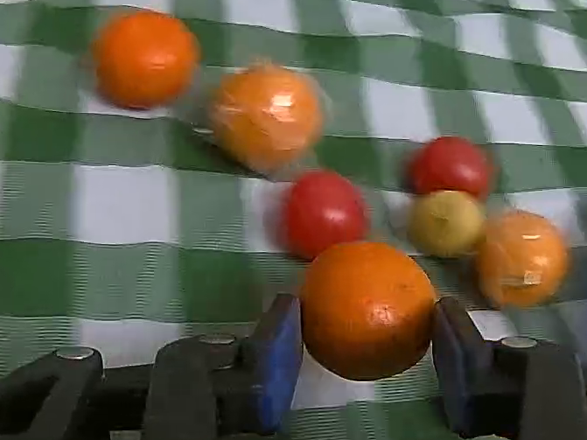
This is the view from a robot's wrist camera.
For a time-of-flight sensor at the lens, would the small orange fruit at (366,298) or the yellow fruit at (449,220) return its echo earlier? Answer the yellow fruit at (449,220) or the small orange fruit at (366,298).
the small orange fruit
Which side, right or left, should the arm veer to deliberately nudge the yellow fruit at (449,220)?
right
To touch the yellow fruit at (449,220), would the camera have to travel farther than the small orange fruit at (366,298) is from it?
yes
